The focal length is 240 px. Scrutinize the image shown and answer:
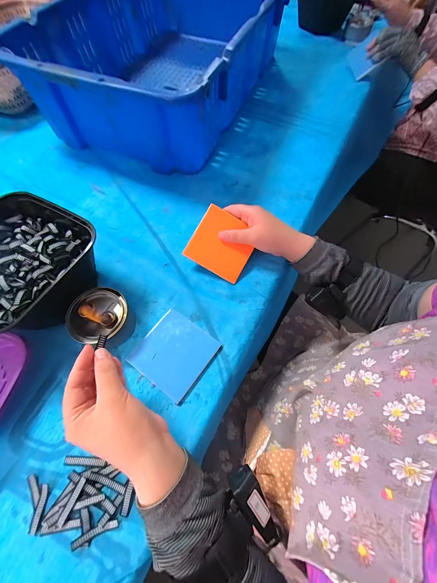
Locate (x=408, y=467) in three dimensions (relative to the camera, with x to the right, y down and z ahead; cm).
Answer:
(13.4, 12.4, 17.0)

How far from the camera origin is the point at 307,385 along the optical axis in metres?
0.349

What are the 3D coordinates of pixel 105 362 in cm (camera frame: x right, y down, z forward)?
(-12.1, 7.7, 26.0)

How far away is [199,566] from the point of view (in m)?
0.216

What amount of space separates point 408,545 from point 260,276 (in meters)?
0.324

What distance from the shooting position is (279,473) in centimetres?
30.8

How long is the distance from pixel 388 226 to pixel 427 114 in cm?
41.9

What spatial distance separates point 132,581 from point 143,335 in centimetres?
26.6

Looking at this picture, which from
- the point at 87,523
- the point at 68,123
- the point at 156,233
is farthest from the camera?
the point at 68,123

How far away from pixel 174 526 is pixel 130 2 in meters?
1.166

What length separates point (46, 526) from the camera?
0.273 m

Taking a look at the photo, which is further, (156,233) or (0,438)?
(156,233)

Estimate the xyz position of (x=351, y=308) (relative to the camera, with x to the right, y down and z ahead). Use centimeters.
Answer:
(22.5, 2.9, 40.9)

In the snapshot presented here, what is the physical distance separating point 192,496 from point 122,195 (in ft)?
1.664

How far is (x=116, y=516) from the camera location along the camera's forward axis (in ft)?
0.904

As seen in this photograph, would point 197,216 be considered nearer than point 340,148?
Yes

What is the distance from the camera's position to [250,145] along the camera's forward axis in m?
0.569

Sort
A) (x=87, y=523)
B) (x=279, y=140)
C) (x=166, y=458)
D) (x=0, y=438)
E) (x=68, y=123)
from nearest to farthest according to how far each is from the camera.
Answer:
(x=166, y=458)
(x=87, y=523)
(x=0, y=438)
(x=68, y=123)
(x=279, y=140)

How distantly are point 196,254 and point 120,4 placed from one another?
2.707 feet

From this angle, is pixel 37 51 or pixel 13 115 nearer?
pixel 37 51

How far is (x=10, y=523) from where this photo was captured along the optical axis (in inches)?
10.96

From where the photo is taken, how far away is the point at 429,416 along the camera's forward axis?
0.622 feet

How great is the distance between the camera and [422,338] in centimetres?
23.6
